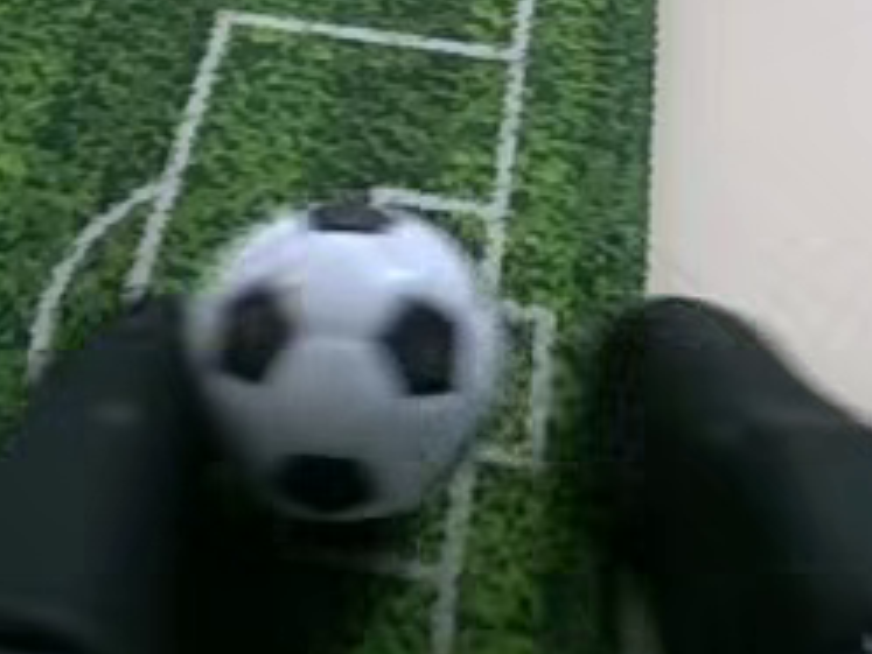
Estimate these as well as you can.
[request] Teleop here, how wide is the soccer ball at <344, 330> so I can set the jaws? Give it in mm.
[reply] 18 mm
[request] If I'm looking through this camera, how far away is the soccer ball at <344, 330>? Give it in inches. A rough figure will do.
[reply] 3 in
